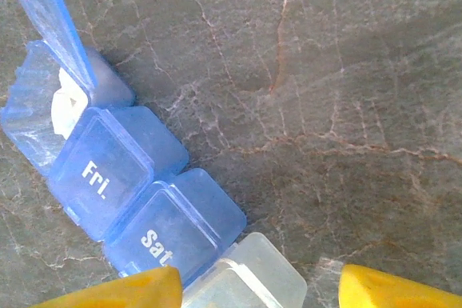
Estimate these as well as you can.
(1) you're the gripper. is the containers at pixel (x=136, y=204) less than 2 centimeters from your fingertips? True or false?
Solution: false
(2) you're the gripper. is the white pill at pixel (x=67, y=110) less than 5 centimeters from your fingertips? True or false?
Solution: false
